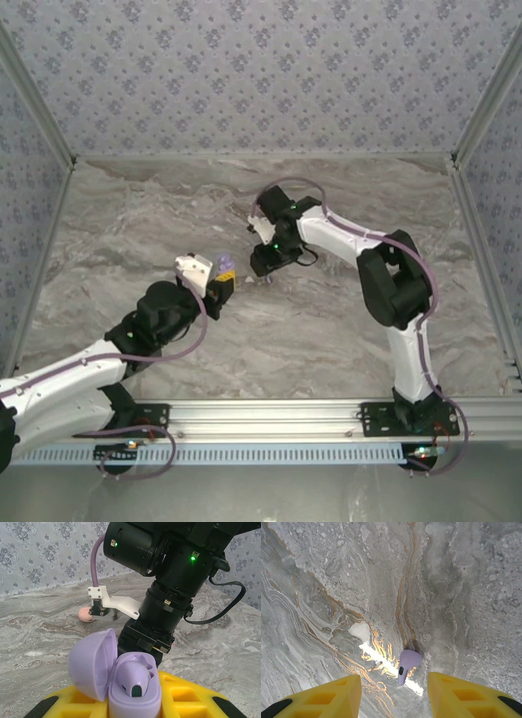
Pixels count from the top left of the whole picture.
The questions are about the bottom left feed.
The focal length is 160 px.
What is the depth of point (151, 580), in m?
0.66
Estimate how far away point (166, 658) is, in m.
0.34
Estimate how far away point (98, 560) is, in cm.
59.5
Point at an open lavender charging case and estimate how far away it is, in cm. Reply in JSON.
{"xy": [134, 704], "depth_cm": 5.1}
